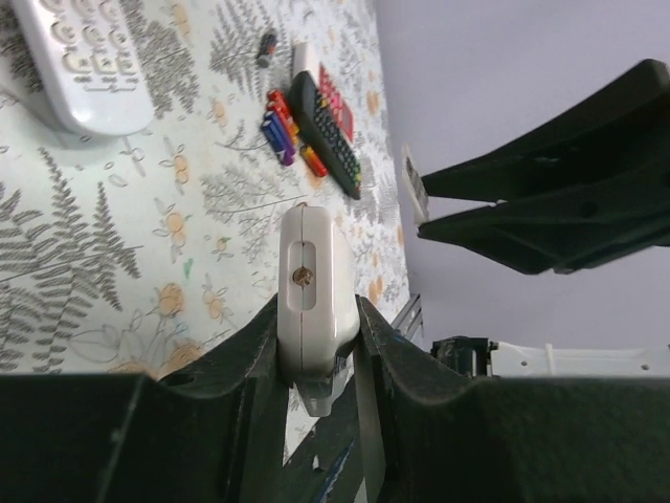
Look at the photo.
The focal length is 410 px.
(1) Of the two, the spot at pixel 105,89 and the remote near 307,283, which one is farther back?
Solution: The spot at pixel 105,89
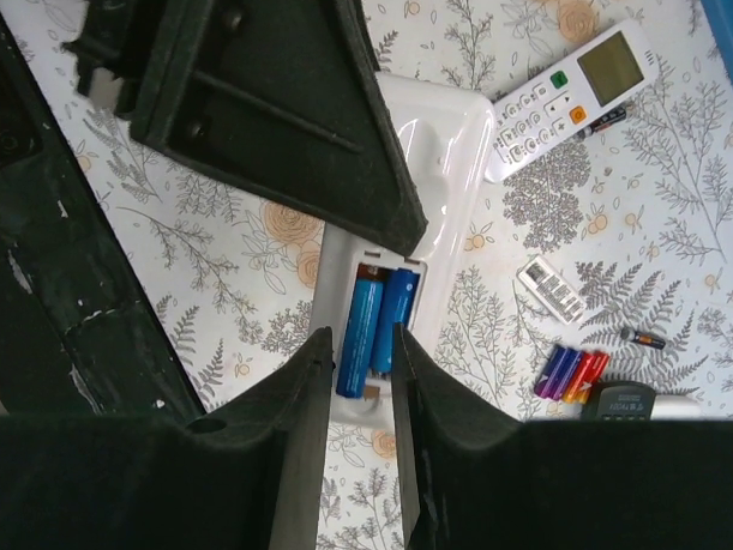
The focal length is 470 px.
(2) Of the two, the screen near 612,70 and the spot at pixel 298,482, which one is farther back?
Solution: The screen near 612,70
